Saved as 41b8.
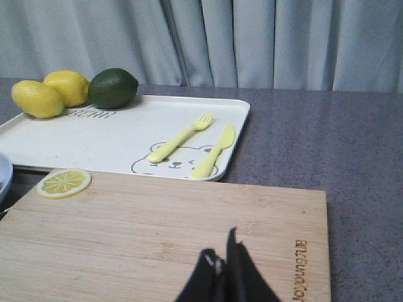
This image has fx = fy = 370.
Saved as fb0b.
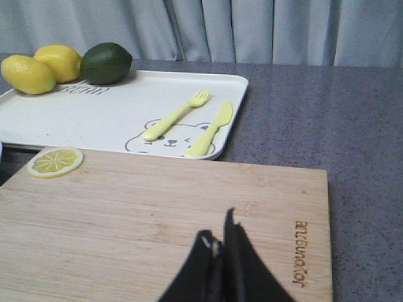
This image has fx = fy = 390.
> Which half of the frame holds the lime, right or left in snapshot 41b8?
left
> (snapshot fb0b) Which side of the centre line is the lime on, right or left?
left
